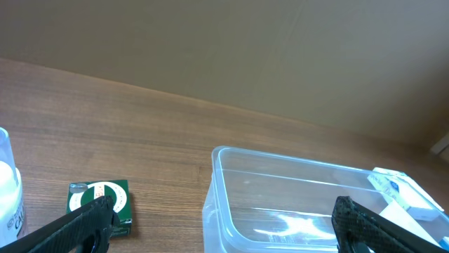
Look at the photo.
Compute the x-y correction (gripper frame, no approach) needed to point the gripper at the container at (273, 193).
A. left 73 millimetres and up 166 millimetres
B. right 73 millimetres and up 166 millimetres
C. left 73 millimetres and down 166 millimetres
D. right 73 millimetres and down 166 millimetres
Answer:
D
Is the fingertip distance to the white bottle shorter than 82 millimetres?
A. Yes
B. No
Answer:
B
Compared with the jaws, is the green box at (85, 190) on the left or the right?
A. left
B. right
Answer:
A
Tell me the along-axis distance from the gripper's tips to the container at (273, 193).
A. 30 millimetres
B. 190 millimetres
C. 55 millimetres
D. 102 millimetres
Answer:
B
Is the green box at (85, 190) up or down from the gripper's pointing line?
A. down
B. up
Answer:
A
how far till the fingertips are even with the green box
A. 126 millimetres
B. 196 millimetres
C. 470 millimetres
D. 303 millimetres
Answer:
A
